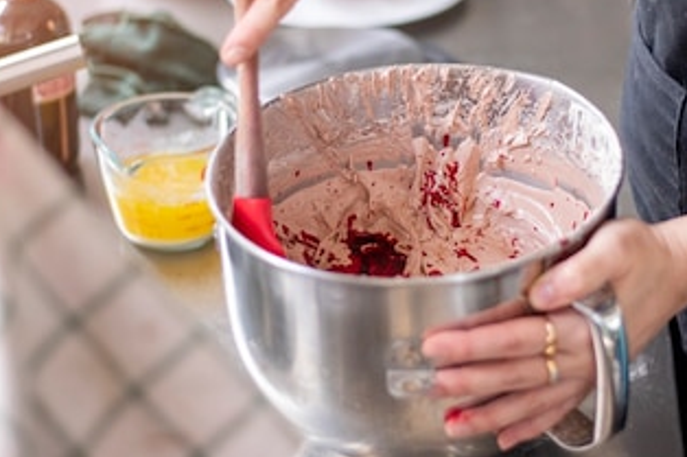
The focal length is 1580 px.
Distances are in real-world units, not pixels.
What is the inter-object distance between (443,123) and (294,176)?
0.38ft

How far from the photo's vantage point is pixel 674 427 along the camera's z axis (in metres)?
1.11

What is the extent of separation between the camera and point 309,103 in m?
1.13

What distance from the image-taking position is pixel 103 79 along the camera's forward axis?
1539mm

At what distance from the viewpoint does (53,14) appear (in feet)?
4.66

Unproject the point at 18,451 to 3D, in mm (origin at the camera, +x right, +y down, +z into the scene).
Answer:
(-128, 88, 637)

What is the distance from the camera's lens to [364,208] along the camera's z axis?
1.16 meters

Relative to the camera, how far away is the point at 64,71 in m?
1.24

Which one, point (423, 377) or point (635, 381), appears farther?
point (635, 381)

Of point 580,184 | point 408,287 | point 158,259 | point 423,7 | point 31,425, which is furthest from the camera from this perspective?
point 423,7

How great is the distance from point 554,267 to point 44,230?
1.18ft

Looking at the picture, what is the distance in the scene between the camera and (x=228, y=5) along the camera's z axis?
178 centimetres

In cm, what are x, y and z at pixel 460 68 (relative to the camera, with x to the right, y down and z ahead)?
(8, -12, 114)

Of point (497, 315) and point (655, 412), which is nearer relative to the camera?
point (497, 315)

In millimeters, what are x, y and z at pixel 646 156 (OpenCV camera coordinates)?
(254, -60, 1312)

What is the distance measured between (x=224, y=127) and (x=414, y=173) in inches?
11.2

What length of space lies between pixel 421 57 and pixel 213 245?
34 cm

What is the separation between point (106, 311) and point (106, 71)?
2.90ft

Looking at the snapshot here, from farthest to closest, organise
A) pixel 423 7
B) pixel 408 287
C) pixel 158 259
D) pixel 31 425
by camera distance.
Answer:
pixel 423 7
pixel 158 259
pixel 408 287
pixel 31 425

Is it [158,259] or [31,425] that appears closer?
[31,425]

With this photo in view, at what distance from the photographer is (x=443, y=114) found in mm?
1152

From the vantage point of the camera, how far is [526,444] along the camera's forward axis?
3.46ft

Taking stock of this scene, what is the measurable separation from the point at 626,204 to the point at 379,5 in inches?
17.3
